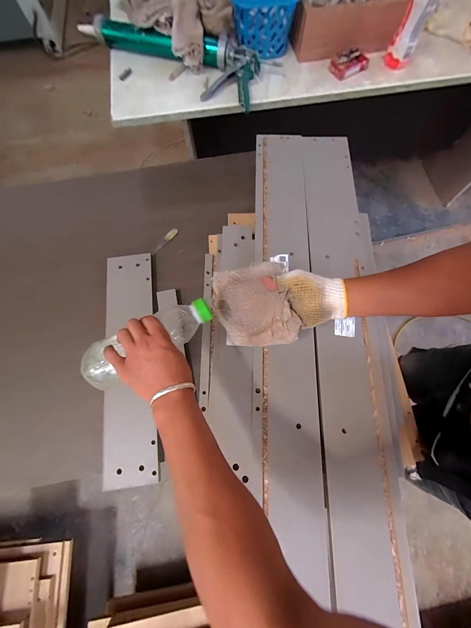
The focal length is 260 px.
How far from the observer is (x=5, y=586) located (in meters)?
0.821

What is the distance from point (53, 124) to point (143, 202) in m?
1.683

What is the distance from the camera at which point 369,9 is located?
2.053ft

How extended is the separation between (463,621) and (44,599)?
1398 mm

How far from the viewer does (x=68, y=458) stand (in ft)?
1.867

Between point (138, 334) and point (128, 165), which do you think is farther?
point (128, 165)

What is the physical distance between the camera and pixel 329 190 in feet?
2.128

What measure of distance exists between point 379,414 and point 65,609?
46.88 inches

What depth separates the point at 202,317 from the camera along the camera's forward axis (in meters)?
0.416

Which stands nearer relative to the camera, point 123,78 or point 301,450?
point 301,450

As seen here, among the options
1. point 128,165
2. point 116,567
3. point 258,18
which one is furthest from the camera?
point 128,165

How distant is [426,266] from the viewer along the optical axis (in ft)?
1.183

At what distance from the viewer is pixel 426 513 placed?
3.498ft

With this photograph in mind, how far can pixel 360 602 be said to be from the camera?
0.472m

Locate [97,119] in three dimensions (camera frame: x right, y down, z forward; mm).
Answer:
(-911, -1289, 1707)

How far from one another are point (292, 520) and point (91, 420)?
1.555ft

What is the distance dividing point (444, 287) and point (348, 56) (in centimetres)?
70.7

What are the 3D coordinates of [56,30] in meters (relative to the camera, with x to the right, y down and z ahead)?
(-1.223, -1.937, 1.766)

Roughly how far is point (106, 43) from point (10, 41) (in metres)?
1.798

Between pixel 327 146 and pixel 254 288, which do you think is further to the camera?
pixel 327 146

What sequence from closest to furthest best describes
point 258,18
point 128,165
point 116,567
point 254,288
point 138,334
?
1. point 138,334
2. point 254,288
3. point 258,18
4. point 116,567
5. point 128,165

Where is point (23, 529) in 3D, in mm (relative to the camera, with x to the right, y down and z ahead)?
(-865, 882, 1047)

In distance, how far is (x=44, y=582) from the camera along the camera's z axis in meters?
0.846
